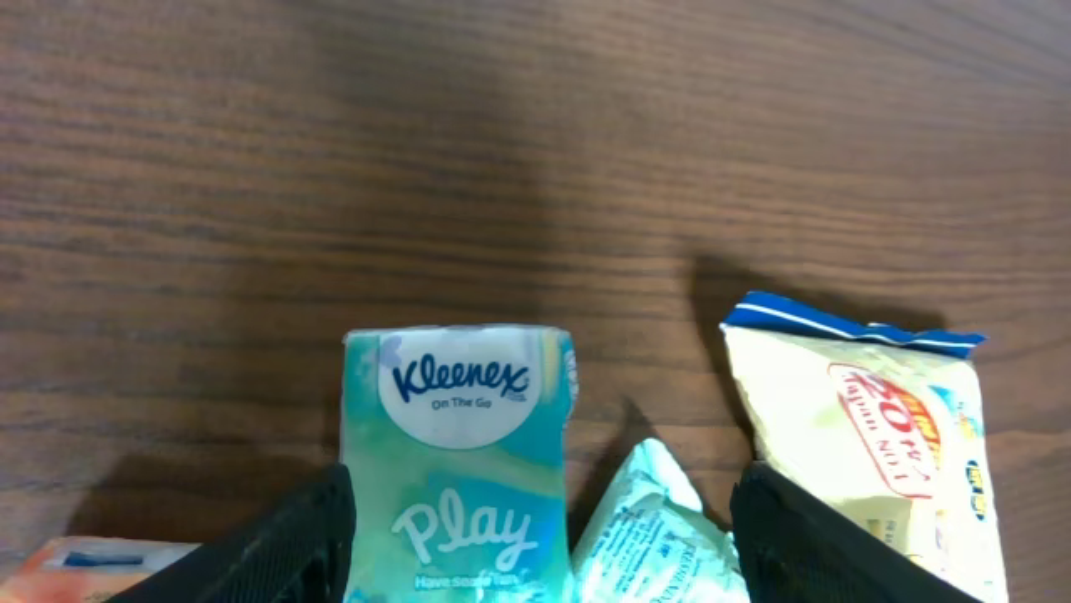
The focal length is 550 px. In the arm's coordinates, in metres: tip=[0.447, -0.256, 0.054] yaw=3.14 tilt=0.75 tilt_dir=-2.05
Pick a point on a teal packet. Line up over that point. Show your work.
Teal packet: at (459, 392)
Going straight down, the gripper lands at: (494, 480)
Offset right in the picture ≈ -0.007 m
Offset up in the picture ≈ 0.018 m
Picture right, in the arm's axes = (cos(yaw), sin(yaw)) = (cos(3.14), sin(3.14)) = (-1.000, 0.002)
Picture up, in the arm's axes = (-sin(yaw), cos(yaw)) = (-0.002, -1.000)
Move = offset right * picture right + offset up * picture up = -0.007 * (-1.000, 0.002) + 0.018 * (-0.002, -1.000) = (0.007, -0.018) m
New position = tip + move = (0.447, -0.256) + (0.007, -0.018) = (0.454, -0.274) m
Length of the move = sqrt(0.007^2 + (-0.018)^2) = 0.019 m
Lined up to begin with (within 0.02 m)? 0.019 < 0.02, so yes
